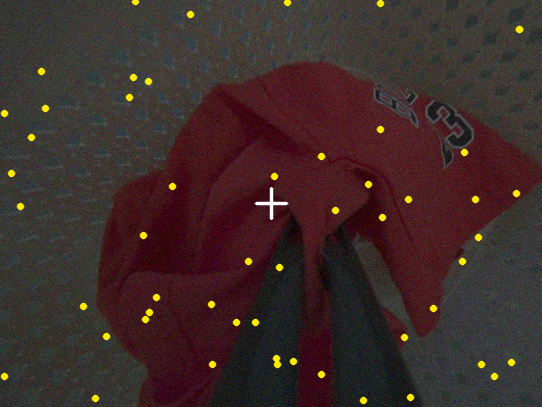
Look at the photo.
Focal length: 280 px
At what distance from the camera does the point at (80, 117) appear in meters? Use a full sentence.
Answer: Measured from the camera, the point at (80, 117) is 0.105 m away.
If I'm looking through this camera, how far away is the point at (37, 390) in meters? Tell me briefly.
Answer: The point at (37, 390) sits 0.120 m from the camera.
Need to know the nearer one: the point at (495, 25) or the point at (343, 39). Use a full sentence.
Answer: Of the point at (495, 25) and the point at (343, 39), the one in front from the camera's view is the point at (495, 25).
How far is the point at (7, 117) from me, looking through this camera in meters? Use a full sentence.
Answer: Seen from the camera, the point at (7, 117) lies at a depth of 0.087 m.
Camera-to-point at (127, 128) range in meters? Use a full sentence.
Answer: The z-distance from the camera to the point at (127, 128) is 0.125 m.
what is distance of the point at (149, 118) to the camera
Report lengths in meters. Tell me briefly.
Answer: The point at (149, 118) is at a depth of 0.129 m.
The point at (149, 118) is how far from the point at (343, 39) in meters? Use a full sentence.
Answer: The real-world distance between the point at (343, 39) and the point at (149, 118) is approximately 0.120 m.
